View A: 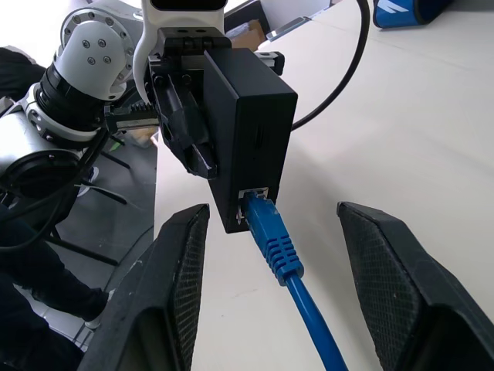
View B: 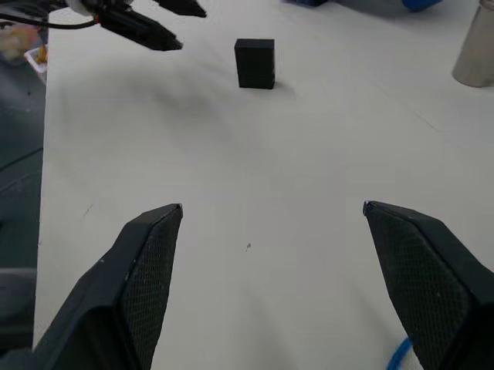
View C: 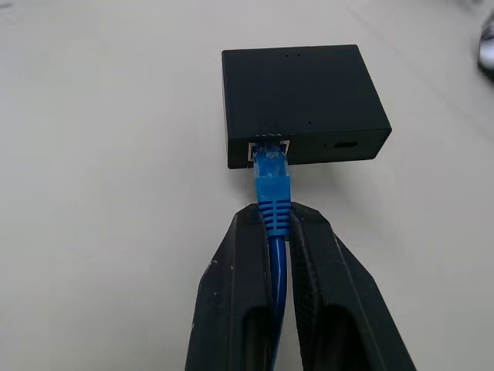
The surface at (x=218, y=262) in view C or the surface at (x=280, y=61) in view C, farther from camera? The surface at (x=280, y=61) in view C is more distant.
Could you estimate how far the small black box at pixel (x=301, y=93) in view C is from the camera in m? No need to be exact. I'd say 0.11 m.
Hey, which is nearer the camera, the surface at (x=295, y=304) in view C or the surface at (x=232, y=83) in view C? That would be the surface at (x=295, y=304) in view C.
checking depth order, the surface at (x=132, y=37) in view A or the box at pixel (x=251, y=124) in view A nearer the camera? The nearer one is the box at pixel (x=251, y=124) in view A.
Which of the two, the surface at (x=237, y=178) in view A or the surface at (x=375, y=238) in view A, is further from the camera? The surface at (x=237, y=178) in view A is farther.
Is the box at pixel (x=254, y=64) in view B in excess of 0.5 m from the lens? No
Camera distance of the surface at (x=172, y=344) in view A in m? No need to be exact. Somewhere near 0.06 m.
